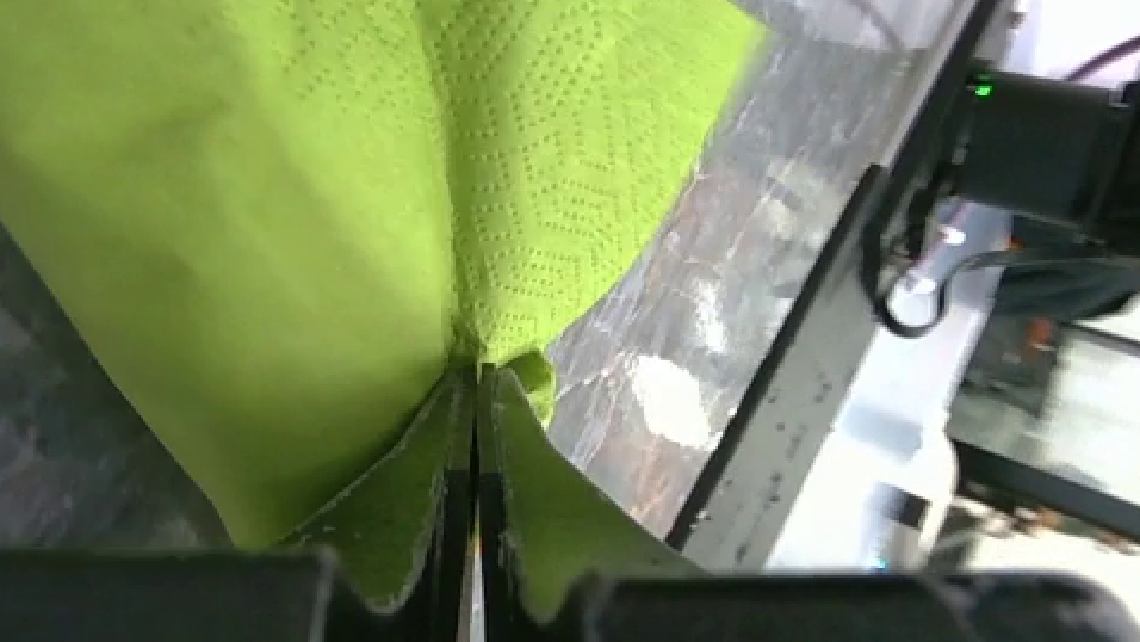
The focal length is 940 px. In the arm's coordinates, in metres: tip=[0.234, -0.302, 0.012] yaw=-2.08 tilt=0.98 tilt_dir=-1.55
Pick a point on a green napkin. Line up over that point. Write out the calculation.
Green napkin: pixel (308, 163)
Where the gripper would land: (430, 372)
Gap right in the picture ≈ -0.034 m
Gap up in the picture ≈ 0.048 m
Picture right, in the arm's axes = (cos(yaw), sin(yaw)) = (cos(-2.08), sin(-2.08)) = (-0.487, -0.873)
Picture up, in the arm's axes = (-sin(yaw), cos(yaw)) = (0.873, -0.487)
Move = gap right × picture right + gap up × picture up = -0.034 × (-0.487, -0.873) + 0.048 × (0.873, -0.487) = (0.058, 0.006) m
Target = tip + move = (0.234, -0.302) + (0.058, 0.006) = (0.292, -0.296) m
Length of the move = √(0.058² + 0.006²) = 0.058 m
Lined up to begin with (within 0.02 m)? 0.058 ≥ 0.02, so no
